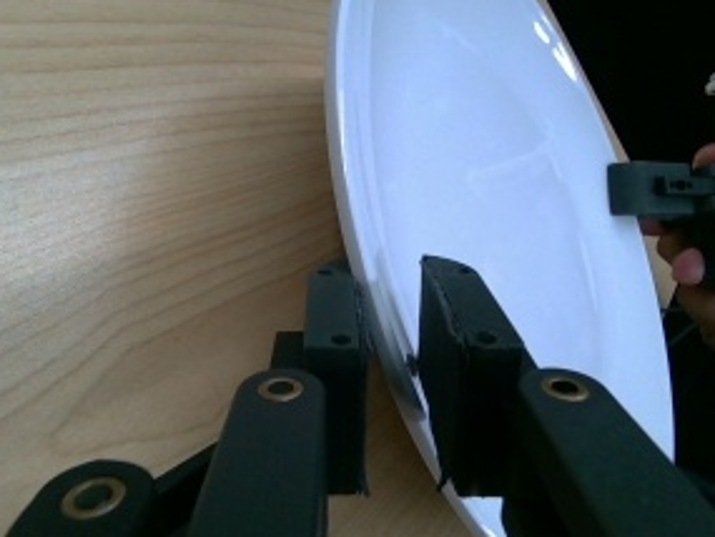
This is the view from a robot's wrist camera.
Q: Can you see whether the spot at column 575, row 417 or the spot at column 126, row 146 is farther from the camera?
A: spot at column 126, row 146
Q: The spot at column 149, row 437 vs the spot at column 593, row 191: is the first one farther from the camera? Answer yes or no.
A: No
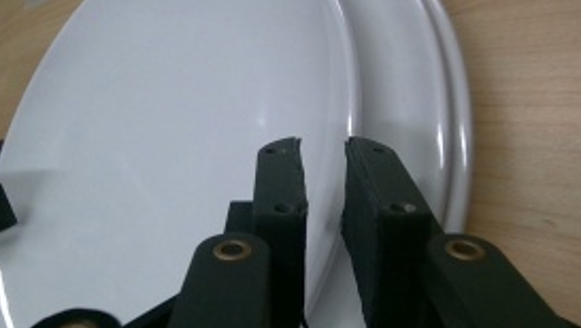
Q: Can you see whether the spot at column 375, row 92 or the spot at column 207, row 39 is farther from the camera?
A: spot at column 207, row 39
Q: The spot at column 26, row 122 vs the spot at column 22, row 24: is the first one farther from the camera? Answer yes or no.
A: No
